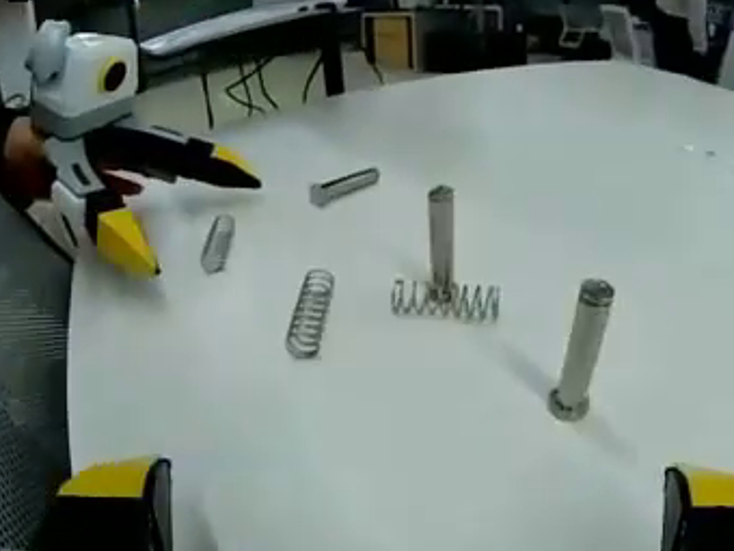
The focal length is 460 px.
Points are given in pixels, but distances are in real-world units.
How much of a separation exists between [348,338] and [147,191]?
0.322 m

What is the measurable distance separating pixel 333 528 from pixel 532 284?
0.161 m

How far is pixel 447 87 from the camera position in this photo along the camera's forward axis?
0.677 metres

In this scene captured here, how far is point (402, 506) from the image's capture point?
0.140 metres

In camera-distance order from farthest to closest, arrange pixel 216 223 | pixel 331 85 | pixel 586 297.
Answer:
pixel 331 85 → pixel 216 223 → pixel 586 297

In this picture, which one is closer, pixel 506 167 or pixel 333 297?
pixel 333 297

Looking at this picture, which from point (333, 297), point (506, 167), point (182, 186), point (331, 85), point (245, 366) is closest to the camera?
point (245, 366)

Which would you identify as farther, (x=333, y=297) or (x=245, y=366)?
(x=333, y=297)

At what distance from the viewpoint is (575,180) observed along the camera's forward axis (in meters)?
0.341

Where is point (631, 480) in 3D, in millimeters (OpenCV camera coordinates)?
(92, 74, 131)

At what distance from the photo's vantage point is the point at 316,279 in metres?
0.258

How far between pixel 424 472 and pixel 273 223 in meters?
0.223

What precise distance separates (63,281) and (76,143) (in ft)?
0.350

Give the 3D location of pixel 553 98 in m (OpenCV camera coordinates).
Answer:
(0.269, -0.260, 0.593)

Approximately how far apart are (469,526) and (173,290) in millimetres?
217

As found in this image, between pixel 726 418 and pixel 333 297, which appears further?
pixel 333 297

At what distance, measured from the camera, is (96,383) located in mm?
202

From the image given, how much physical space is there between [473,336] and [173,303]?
6.74 inches

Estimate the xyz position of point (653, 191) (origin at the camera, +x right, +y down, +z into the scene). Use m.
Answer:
(0.232, -0.069, 0.317)

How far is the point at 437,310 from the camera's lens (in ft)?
0.738

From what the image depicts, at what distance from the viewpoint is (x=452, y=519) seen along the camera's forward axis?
0.133 metres

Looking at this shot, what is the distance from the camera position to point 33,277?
260 mm

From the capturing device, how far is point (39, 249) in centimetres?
28.7
